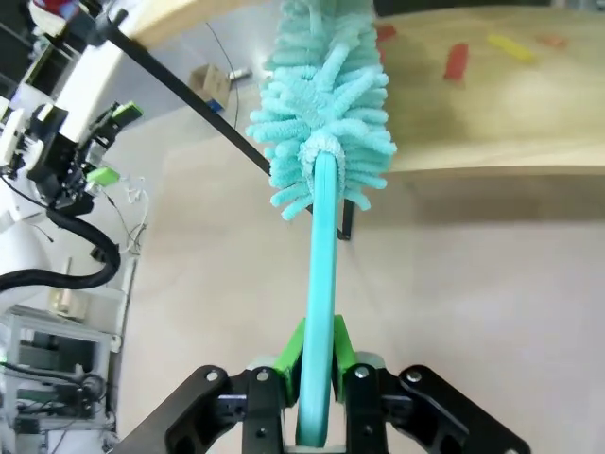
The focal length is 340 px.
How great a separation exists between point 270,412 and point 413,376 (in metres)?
0.05

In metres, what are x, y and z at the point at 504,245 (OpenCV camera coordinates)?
(0.231, 0.013, 0.342)

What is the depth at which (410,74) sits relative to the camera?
10.94 inches

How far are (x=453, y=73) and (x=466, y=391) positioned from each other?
1.047 feet

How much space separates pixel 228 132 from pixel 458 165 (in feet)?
0.55

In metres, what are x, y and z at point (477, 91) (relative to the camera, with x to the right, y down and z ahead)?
(0.149, -0.120, 0.244)

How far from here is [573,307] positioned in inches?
11.16

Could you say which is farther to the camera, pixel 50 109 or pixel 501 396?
pixel 50 109

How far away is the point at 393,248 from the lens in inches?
15.79

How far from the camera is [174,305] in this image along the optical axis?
524 millimetres

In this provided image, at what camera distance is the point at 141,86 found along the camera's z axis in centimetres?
265.6

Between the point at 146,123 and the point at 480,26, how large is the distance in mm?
2617

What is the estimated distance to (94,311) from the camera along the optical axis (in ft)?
6.35

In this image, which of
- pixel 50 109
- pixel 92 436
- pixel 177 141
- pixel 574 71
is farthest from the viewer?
pixel 177 141

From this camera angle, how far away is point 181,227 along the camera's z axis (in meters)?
0.57

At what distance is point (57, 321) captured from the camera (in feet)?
5.16

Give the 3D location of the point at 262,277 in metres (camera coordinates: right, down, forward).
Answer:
(-0.053, 0.060, 0.468)

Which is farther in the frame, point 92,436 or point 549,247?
point 92,436

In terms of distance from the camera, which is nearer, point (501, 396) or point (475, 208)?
point (501, 396)

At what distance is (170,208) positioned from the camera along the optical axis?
1.968 feet

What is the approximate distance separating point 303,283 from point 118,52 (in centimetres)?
130.3

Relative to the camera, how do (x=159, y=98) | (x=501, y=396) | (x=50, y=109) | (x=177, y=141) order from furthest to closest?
1. (x=159, y=98)
2. (x=177, y=141)
3. (x=50, y=109)
4. (x=501, y=396)

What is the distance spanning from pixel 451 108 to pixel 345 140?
6.31 inches
